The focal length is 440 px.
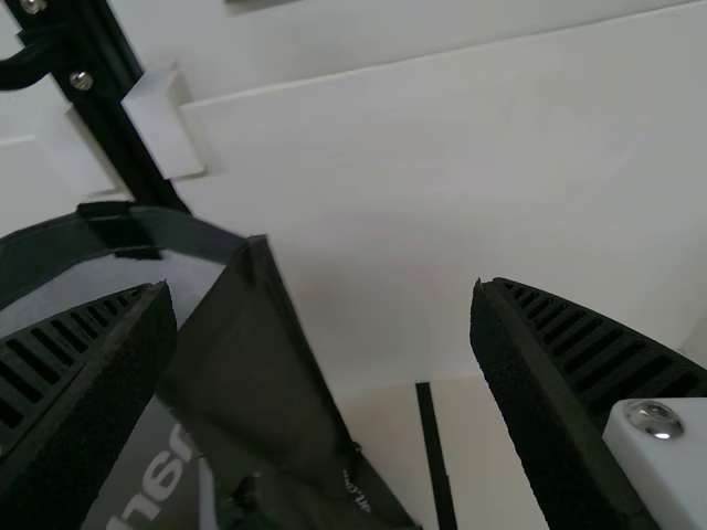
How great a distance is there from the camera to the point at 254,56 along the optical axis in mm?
428

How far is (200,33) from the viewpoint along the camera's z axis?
1.348 feet

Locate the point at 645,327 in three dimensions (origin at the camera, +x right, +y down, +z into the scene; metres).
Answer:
(0.329, 0.071, 0.486)

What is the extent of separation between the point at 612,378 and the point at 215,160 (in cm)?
30.4

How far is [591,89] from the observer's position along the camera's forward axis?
0.30m

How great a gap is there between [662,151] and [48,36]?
42.4cm

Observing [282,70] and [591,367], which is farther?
[282,70]

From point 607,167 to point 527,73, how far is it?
0.11 meters

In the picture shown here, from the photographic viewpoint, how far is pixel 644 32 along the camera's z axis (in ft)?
0.89

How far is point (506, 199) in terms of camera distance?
358mm

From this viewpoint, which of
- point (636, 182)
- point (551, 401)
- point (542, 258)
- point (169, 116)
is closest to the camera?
point (551, 401)

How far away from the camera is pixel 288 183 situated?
0.34 m

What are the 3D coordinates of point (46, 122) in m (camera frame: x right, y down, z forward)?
(-0.210, -0.098, 0.294)

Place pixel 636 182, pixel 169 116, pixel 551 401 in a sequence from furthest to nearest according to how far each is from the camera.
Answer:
pixel 636 182
pixel 169 116
pixel 551 401

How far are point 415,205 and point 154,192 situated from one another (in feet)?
0.68

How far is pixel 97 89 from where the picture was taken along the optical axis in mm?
278

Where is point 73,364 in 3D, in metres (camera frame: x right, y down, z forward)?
(-0.051, 0.018, 0.079)

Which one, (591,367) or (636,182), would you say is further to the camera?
(636,182)

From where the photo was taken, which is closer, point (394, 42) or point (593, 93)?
point (593, 93)

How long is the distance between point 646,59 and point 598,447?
1.033 feet

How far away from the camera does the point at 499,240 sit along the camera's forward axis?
15.36 inches

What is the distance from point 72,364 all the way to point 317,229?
29.9 cm

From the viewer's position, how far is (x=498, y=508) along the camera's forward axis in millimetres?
440
